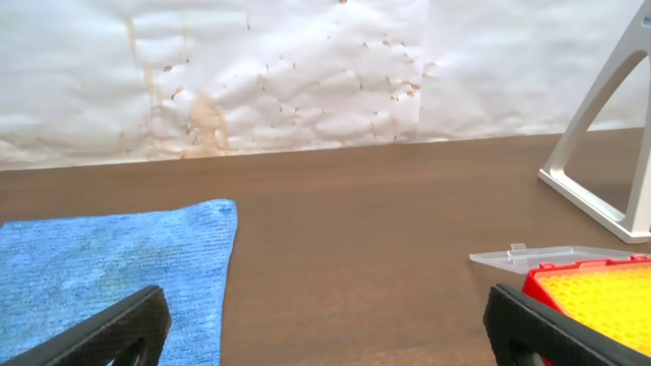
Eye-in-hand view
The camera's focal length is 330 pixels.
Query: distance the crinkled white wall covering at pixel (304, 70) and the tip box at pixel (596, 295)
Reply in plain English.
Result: Estimated: 48.2cm.
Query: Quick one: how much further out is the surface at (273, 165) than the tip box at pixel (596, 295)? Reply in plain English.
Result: Looks like 33.1cm.
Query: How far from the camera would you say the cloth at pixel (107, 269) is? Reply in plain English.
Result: Estimated at 34.9cm.
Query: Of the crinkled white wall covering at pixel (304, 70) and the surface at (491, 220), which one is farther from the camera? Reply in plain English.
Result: Looks like the crinkled white wall covering at pixel (304, 70).
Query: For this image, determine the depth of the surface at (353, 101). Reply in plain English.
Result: I'd estimate 59.5cm.
